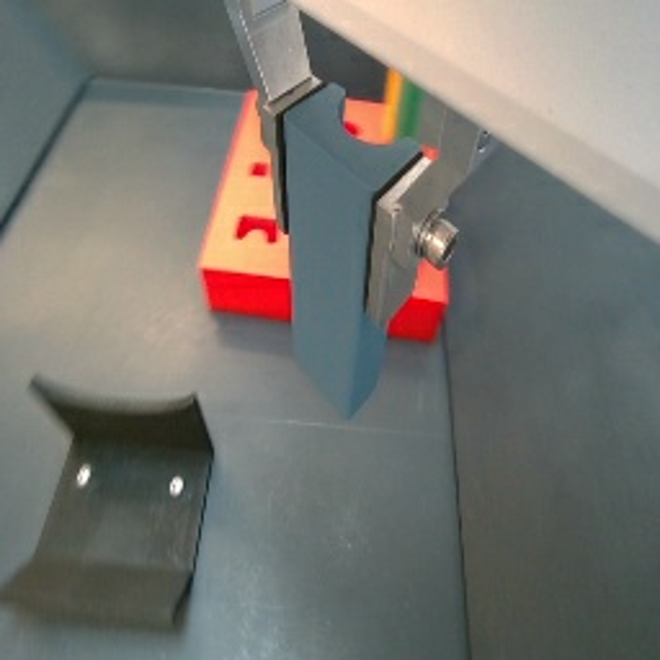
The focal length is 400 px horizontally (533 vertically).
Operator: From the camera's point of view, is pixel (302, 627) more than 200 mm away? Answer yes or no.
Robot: yes
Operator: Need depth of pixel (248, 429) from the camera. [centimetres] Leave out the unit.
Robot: 35.6
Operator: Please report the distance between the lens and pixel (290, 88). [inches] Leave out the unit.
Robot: 5.2
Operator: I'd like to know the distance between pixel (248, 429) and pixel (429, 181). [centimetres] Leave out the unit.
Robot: 28.1
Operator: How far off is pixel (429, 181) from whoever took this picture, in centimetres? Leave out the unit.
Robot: 10.9
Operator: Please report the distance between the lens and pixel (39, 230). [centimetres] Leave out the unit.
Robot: 45.1
